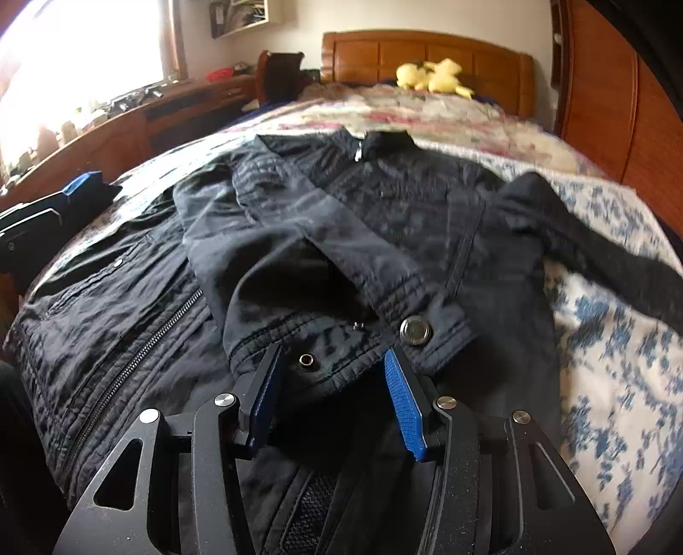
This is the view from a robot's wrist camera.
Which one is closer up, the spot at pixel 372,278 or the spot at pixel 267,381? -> the spot at pixel 267,381
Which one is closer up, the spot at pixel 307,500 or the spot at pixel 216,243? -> the spot at pixel 307,500
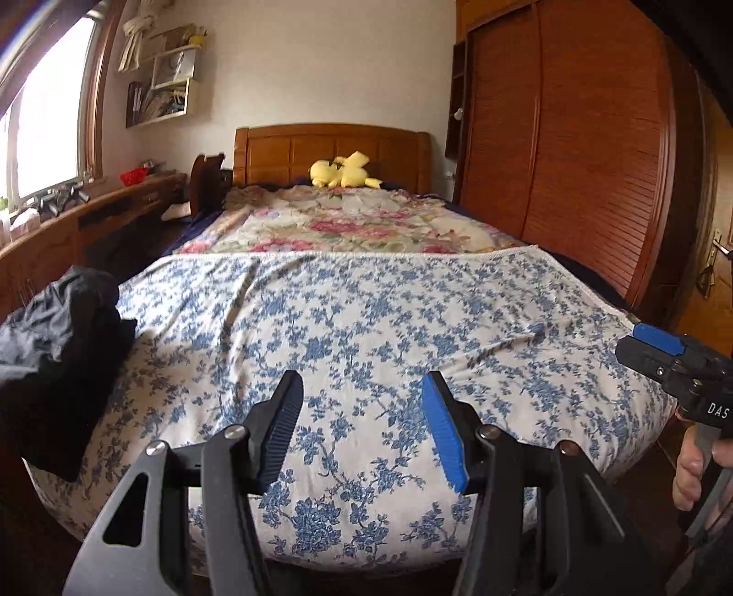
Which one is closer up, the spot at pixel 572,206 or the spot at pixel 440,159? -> the spot at pixel 572,206
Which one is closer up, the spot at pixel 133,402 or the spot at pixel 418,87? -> the spot at pixel 133,402
